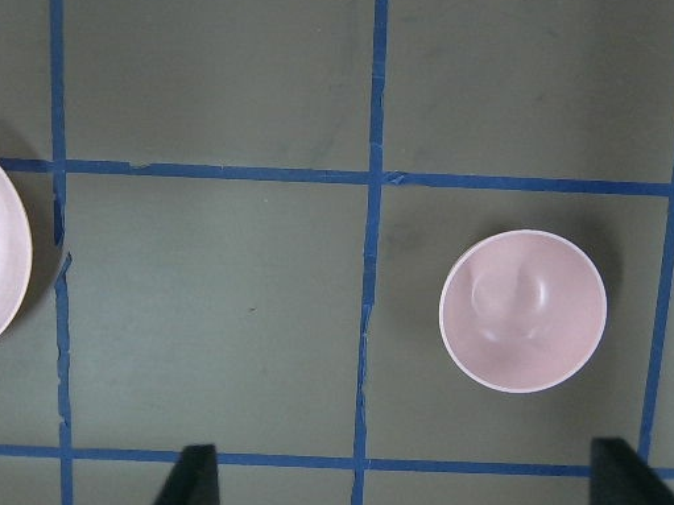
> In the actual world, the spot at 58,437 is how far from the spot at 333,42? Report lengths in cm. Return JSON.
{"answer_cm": 39.2}
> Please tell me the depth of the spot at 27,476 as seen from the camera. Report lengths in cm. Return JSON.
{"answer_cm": 52.7}
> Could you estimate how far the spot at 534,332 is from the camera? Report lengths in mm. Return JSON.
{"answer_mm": 493}
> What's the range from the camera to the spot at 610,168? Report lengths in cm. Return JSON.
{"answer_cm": 47.1}
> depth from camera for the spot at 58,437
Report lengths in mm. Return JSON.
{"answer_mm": 520}
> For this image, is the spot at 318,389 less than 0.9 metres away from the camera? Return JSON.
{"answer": true}
